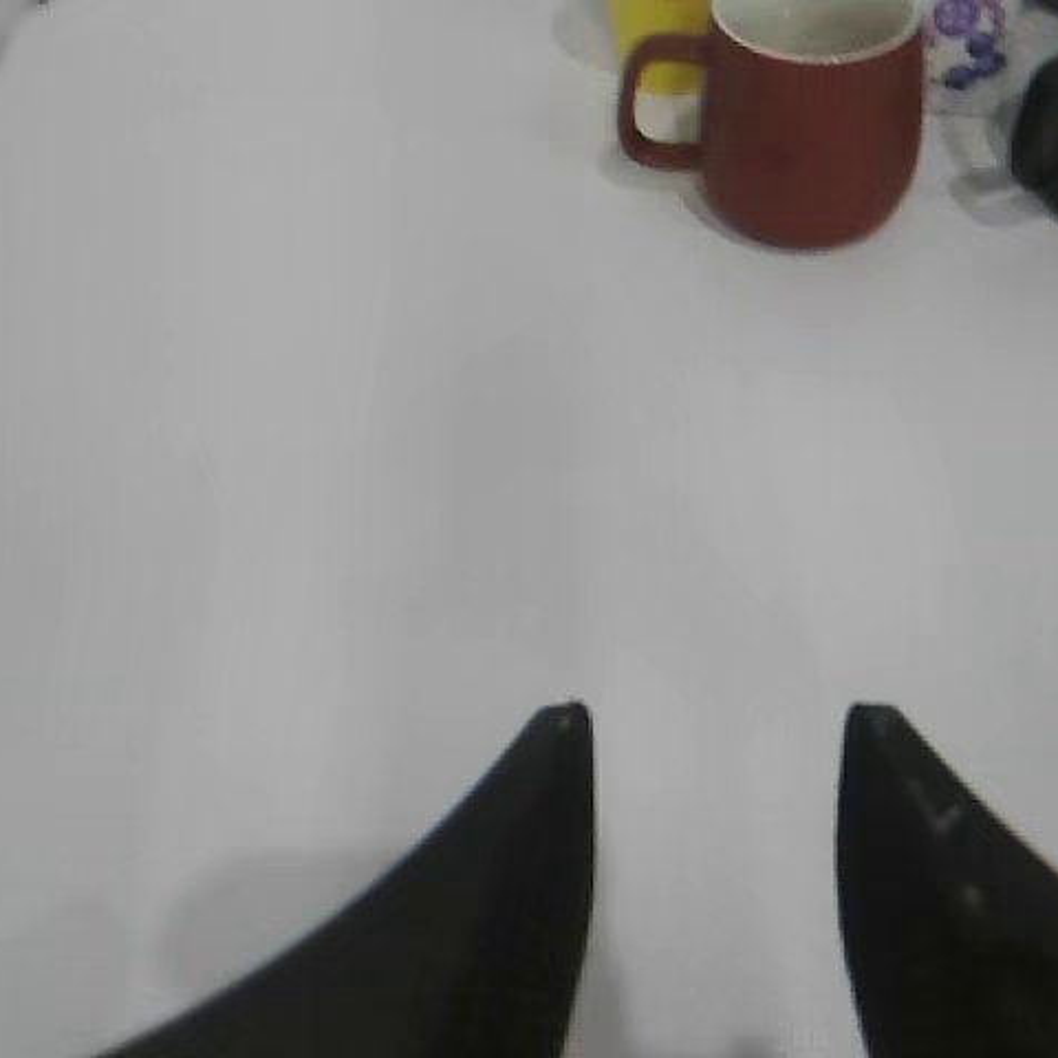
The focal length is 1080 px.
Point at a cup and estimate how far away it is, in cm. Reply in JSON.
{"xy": [805, 155], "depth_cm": 39.9}
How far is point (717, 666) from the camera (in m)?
0.319
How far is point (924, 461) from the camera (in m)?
0.366
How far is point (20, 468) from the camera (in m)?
0.373
